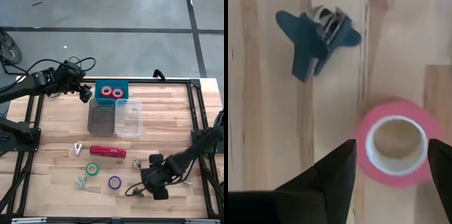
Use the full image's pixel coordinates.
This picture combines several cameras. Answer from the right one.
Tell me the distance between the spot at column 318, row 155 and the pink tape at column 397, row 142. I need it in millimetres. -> Close to 69 mm.
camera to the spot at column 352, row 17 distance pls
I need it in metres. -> Maybe 0.15 m.
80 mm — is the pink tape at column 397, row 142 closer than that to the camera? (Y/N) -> N.
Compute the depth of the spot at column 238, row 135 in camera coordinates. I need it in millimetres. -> Looks like 195 mm.
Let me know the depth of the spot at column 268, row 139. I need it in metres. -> Somewhere near 0.19 m.
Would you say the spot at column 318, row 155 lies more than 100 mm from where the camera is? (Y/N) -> Y.
